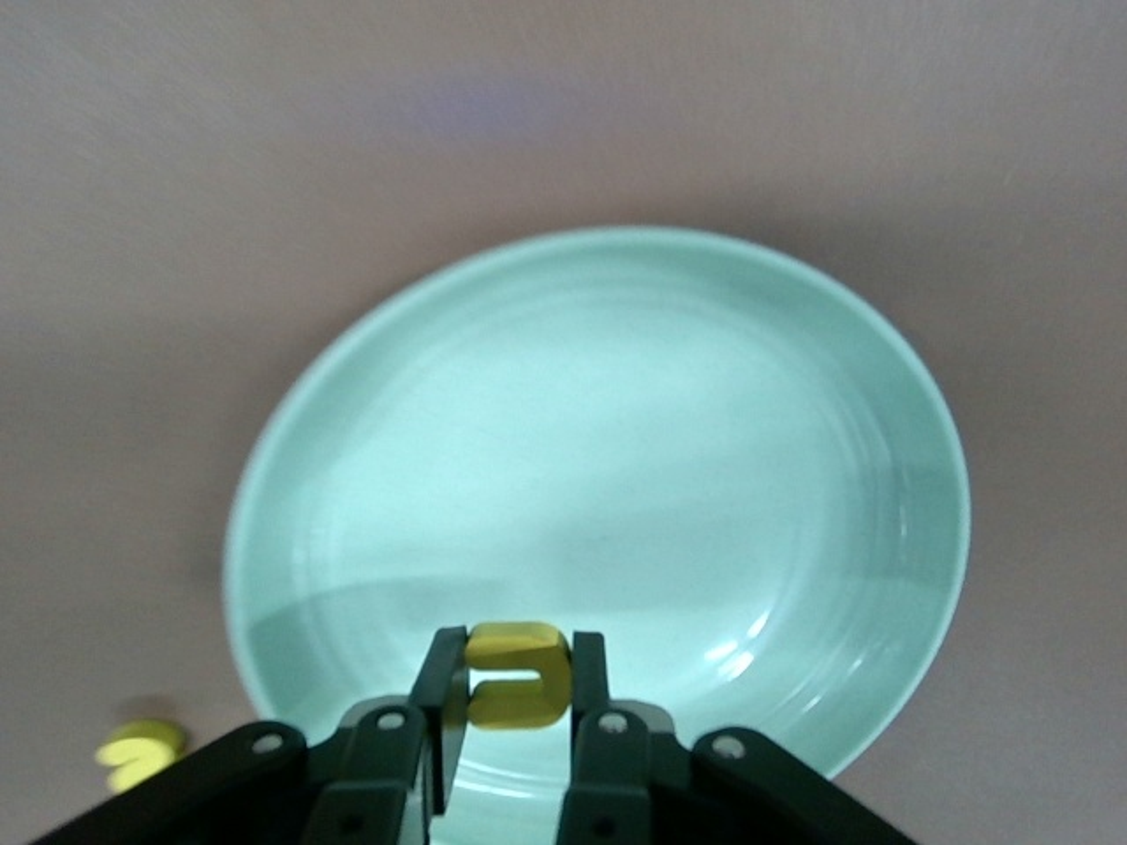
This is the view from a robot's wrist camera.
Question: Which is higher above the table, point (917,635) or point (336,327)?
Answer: Point (917,635)

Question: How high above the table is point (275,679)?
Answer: 0.023 meters

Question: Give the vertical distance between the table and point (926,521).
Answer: 0.018 meters

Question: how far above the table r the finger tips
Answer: 0.044 meters

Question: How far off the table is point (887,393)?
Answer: 0.016 meters

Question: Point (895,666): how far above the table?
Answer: 0.020 meters

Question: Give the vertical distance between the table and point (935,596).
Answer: 0.022 meters

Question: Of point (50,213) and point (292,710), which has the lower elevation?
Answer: Point (50,213)

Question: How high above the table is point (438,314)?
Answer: 0.016 meters

